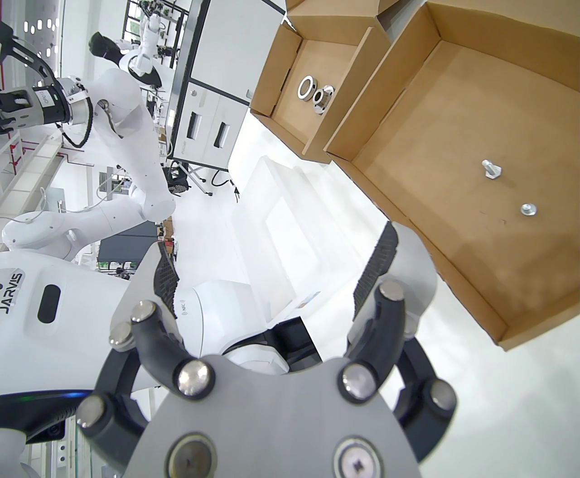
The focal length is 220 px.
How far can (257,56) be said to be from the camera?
86.3 cm

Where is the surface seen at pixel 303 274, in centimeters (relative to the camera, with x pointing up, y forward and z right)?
(-9.2, 46.8, 5.1)

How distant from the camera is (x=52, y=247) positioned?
449mm

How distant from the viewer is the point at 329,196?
42.6 centimetres

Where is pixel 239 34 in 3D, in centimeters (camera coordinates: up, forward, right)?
(74.6, 77.9, -15.0)

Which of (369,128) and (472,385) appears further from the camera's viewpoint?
(369,128)

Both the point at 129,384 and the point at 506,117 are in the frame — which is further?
the point at 506,117

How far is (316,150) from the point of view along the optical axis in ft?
1.284

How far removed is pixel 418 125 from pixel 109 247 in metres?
4.592

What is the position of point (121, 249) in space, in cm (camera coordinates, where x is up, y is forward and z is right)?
(-29.9, 374.0, -274.5)

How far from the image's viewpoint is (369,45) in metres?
0.301

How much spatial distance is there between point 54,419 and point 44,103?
1.644 feet

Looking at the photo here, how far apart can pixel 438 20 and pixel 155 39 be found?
2.008 m

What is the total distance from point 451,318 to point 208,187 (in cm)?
305.2

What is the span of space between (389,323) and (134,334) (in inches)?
3.28

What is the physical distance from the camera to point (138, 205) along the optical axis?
0.561 meters

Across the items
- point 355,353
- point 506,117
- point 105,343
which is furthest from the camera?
point 105,343

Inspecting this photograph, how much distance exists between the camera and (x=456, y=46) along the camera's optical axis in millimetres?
252

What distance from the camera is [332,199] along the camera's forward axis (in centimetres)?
41.8

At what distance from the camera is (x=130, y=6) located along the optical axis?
151.16 inches

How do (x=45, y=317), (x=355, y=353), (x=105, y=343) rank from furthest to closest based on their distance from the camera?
(x=105, y=343)
(x=45, y=317)
(x=355, y=353)

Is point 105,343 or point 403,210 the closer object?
point 403,210

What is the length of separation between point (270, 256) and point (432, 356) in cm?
35.4
